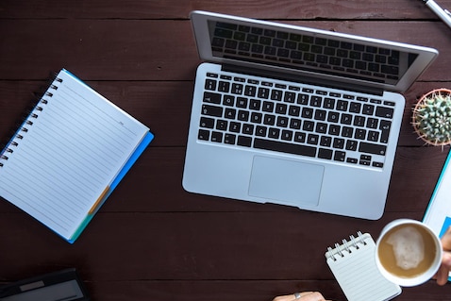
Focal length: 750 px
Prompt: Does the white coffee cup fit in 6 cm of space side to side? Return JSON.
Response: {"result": false}

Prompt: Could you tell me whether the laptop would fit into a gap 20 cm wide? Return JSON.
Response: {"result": false}

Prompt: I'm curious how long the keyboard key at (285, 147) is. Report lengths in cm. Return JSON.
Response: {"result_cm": 8.8}

